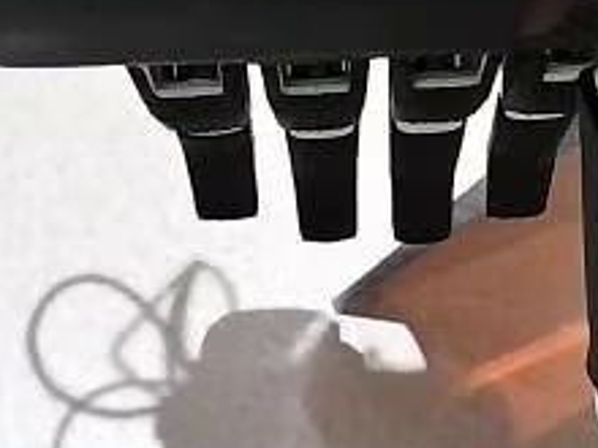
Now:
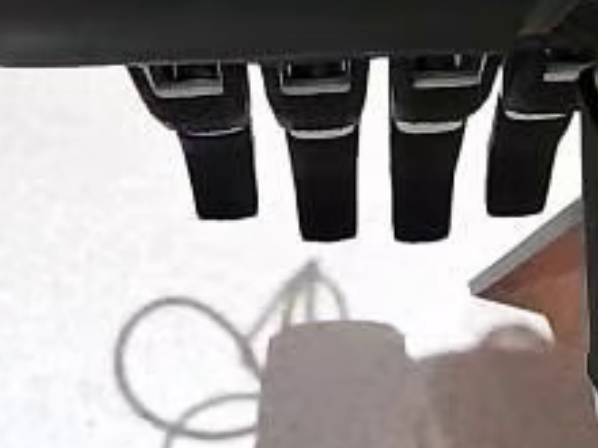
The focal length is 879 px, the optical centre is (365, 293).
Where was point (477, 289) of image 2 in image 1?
[340, 307]
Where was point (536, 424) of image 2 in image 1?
[409, 430]
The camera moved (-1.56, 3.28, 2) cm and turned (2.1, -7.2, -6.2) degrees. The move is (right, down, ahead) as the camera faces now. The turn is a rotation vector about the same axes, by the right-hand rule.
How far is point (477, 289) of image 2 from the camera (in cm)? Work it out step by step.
Same point in image 1: (340, 307)
Lens distortion: small
Without the rotation = (340, 307) rotated by (-2.1, 7.2, 6.2) degrees = (447, 343)
Disparity in y = 343 - 289 = 54 px
Pixels from centre = 343 - 293 = 50 px
Depth = (focal length · move down - pixels from centre · move ahead) / disparity = (879 · 3.28 - 50 · 2) / 54 = (2883.12 - 100) / 54 = 2783.12 / 54 = 51.5 cm
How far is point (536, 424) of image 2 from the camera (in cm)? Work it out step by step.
Same point in image 1: (409, 430)
Lens distortion: small
Without the rotation = (409, 430) rotated by (-2.1, 7.2, 6.2) degrees = (504, 475)
Disparity in y = 475 - 424 = 51 px
Pixels from centre = 475 - 293 = 182 px
Depth = (focal length · move down - pixels from centre · move ahead) / disparity = (879 · 3.28 - 182 · 2) / 51 = (2883.12 - 364) / 51 = 2519.12 / 51 = 49.4 cm
